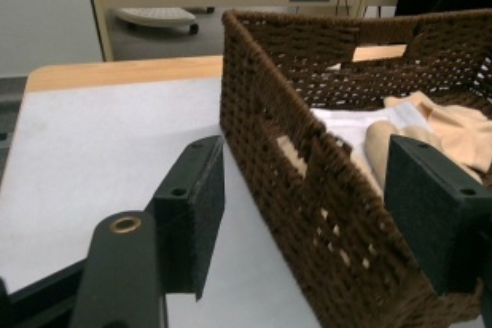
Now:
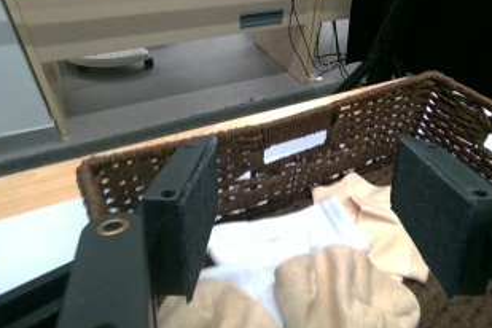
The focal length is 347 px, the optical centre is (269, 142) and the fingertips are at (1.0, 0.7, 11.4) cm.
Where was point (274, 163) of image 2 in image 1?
[360, 62]
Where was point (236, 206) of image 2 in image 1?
[321, 97]
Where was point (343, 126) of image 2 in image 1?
[421, 42]
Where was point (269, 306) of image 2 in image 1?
[362, 157]
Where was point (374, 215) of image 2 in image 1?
[443, 118]
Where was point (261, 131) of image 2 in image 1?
[360, 24]
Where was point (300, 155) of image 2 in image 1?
[381, 61]
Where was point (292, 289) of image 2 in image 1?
[383, 140]
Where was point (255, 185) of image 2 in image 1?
[343, 77]
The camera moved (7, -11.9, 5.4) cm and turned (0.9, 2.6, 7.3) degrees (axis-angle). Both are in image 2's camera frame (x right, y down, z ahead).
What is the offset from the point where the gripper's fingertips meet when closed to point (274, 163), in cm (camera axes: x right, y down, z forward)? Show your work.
Match in image 1: (360, 62)
Lens distortion: small
Corrected for the turn = (360, 62) rotated by (-0.9, -2.6, -7.3) degrees = (333, 59)
Parallax in y = 59 - 163 = -104 px
Pixels from centre = 59 - 142 = -83 px
Depth = (focal length * move down - pixels from centre * move ahead) / parallax = (347 * (-11.9) - (-83) * 5.4) / (-104) = (-4129.3 - (-448.2)) / (-104) = -3681.1 / (-104) = 35.4 cm
Right of the camera = (x - centre x) * depth / focal length = (274 - 269) * 35.4 / 347 = 0.5 cm
Down from the camera = (y - centre y) * depth / focal length = (163 - 142) * 35.4 / 347 = 2.1 cm
From the fingertips = (right, down, depth) - fingertips = (0.5, 2.1, 35.4) - (1.0, 0.7, 11.4) = (-0.5, 1.4, 24.0) cm
If I closed now, would that point be between the fingertips? no
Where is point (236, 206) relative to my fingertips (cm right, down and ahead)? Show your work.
Match in image 1: (321, 97)
Lens distortion: small
Corrected for the turn = (321, 97) rotated by (-0.9, -2.6, -7.3) degrees = (299, 98)
Parallax in y = 98 - 206 = -108 px
Pixels from centre = 98 - 142 = -44 px
Depth = (focal length * move down - pixels from centre * move ahead) / parallax = (347 * (-11.9) - (-44) * 5.4) / (-108) = (-4129.3 - (-237.6)) / (-108) = -3891.7 / (-108) = 36.0 cm
Right of the camera = (x - centre x) * depth / focal length = (236 - 269) * 36.0 / 347 = -3.4 cm
Down from the camera = (y - centre y) * depth / focal length = (206 - 142) * 36.0 / 347 = 6.6 cm
From the fingertips = (right, down, depth) - fingertips = (-3.4, 6.6, 36.0) - (1.0, 0.7, 11.4) = (-4.4, 5.9, 24.6) cm
If I closed now, would that point be between the fingertips? no
